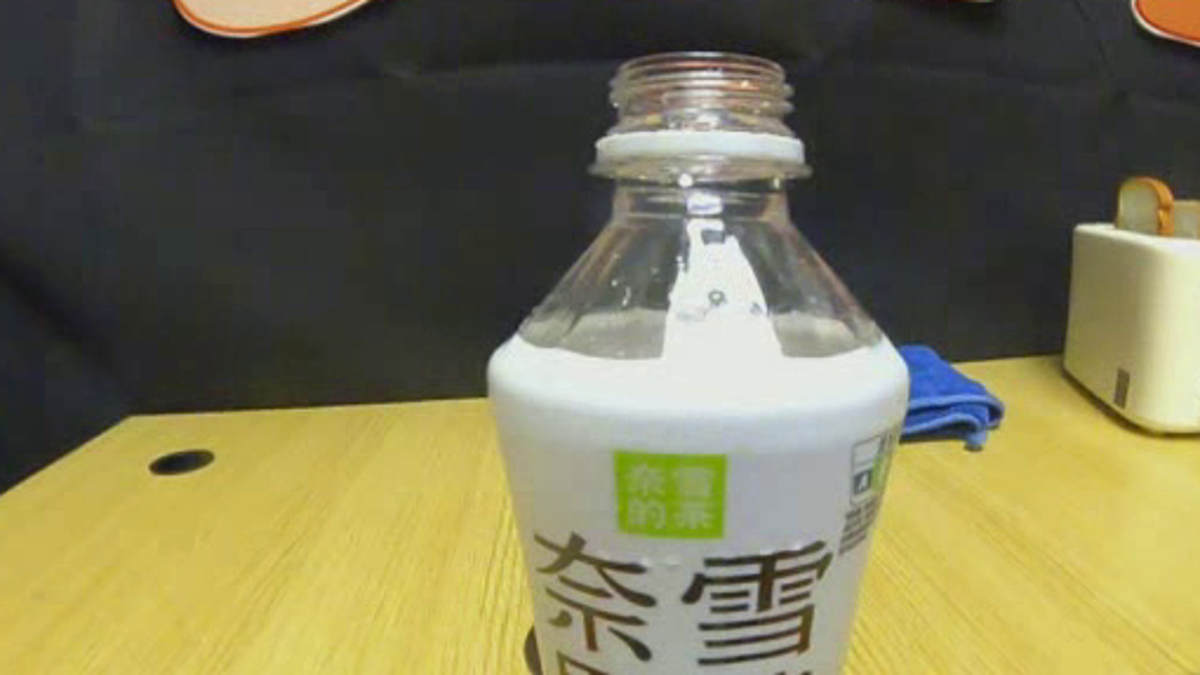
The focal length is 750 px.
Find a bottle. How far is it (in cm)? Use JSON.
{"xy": [700, 375], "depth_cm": 8.8}
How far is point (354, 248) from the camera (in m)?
0.59
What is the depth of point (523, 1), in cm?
54.9
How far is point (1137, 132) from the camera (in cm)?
68.2
